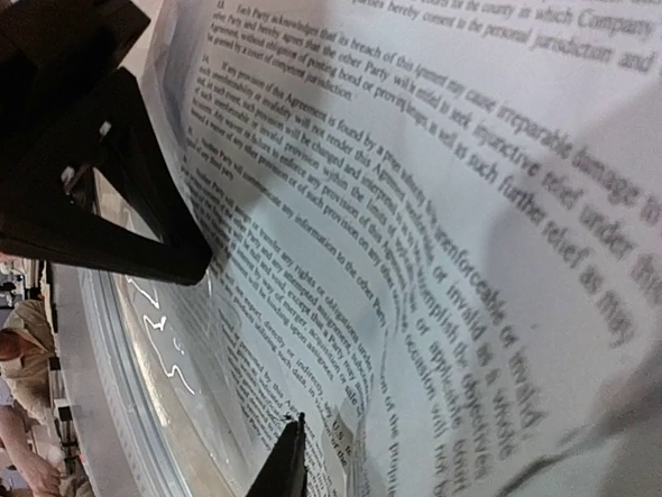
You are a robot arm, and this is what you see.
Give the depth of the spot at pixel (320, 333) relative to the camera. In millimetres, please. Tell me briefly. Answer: Around 103mm.
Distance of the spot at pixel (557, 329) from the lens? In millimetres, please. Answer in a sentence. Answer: I'd estimate 59mm.
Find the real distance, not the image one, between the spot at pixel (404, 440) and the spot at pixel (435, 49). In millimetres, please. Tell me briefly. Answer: Estimated: 88mm.
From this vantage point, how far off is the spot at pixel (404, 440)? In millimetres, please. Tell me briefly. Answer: Roughly 80mm.
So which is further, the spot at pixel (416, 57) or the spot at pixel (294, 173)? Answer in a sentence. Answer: The spot at pixel (294, 173) sits farther back.
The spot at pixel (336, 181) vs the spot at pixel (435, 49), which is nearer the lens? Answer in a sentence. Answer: The spot at pixel (435, 49) is closest.
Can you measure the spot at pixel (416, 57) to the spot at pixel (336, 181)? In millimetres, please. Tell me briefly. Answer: Looks like 36mm.
